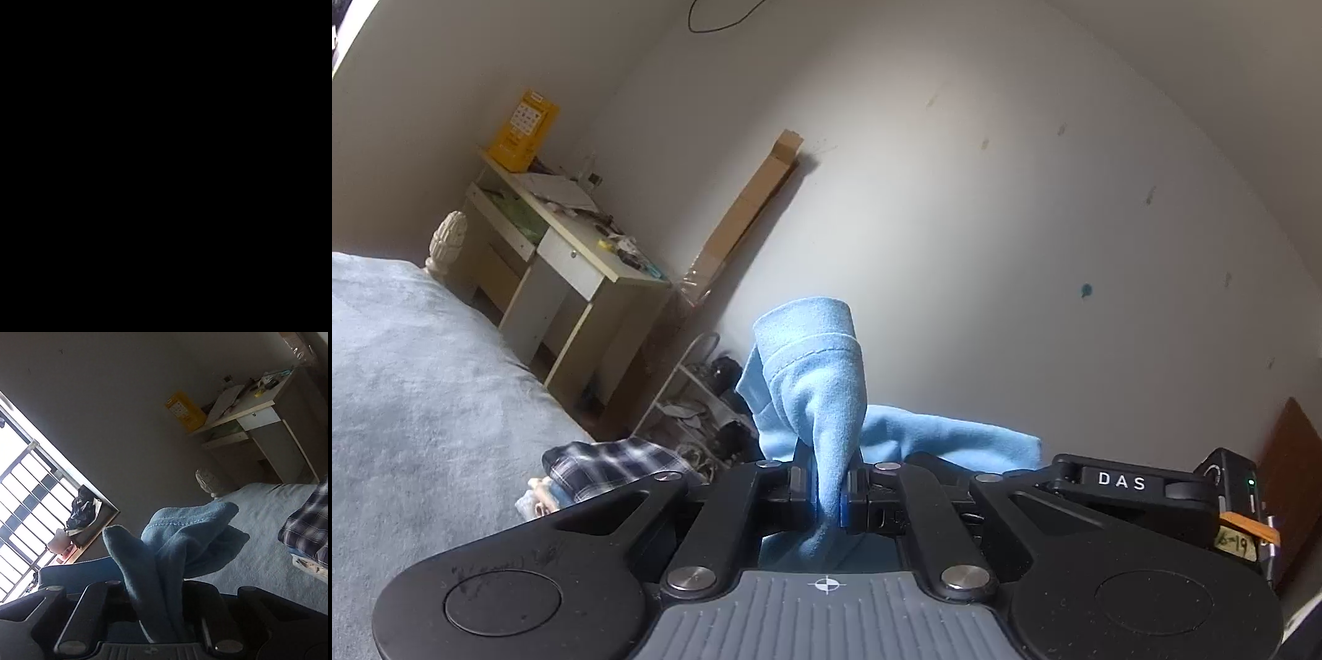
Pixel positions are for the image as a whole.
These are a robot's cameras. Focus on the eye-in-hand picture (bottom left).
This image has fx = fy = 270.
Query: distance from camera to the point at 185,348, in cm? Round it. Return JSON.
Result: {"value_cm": 177}
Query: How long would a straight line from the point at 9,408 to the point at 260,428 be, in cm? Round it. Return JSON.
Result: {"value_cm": 165}
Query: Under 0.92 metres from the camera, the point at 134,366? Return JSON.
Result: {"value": false}
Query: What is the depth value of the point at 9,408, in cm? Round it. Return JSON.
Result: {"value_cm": 160}
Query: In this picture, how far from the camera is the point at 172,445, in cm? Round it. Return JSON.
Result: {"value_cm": 179}
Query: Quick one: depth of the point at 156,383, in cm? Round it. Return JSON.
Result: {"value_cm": 175}
